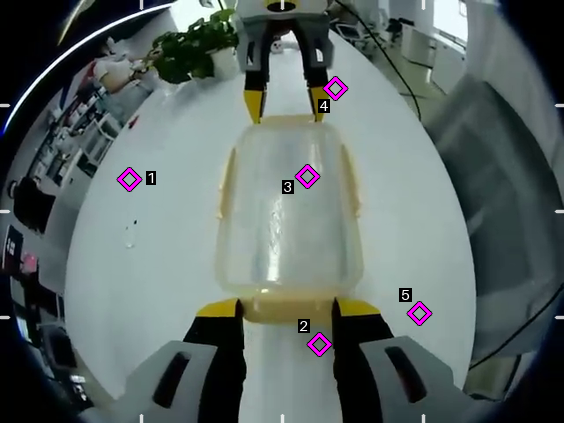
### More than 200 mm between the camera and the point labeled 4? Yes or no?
Yes.

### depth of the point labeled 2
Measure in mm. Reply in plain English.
Maybe 165 mm.

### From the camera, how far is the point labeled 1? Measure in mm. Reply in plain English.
The point labeled 1 sits about 367 mm away.

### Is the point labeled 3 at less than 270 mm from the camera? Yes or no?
Yes.

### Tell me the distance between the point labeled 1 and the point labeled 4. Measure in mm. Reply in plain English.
Approximately 575 mm.

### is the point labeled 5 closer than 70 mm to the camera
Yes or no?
No.

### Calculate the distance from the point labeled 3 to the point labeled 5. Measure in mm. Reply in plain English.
Looks like 214 mm.

